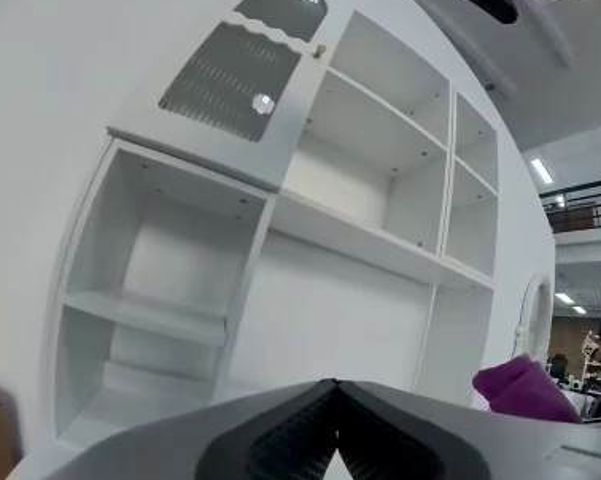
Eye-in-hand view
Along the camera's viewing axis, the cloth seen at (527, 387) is 12 centimetres out.
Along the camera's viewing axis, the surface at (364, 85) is 78 centimetres out.
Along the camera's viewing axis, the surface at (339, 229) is 49 centimetres out.
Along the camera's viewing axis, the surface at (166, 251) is 54 centimetres out.
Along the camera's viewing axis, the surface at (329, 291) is 68 centimetres out.
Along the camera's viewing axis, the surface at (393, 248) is 51 centimetres out.
